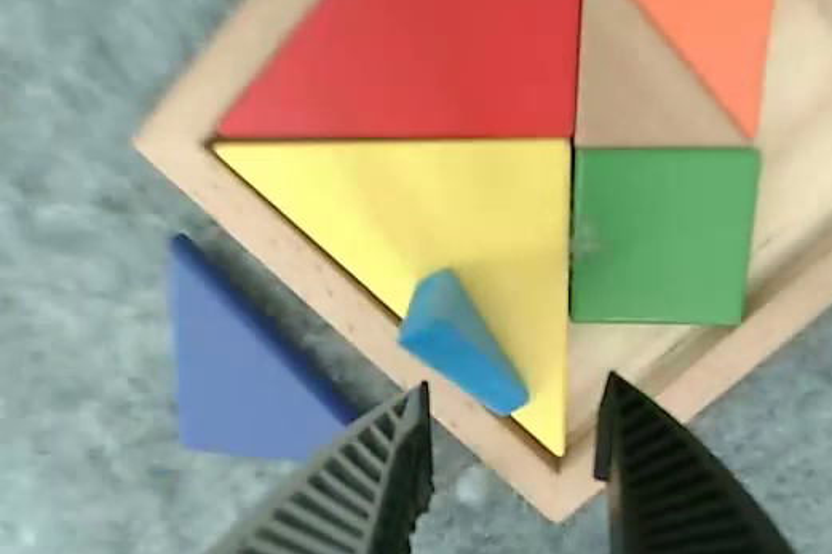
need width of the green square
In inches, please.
1.4 inches

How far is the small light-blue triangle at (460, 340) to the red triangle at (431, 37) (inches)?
2.2 inches

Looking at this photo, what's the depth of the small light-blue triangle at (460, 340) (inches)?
5.4 inches

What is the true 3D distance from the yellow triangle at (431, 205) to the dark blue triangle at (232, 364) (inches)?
2.2 inches

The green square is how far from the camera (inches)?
5.7 inches

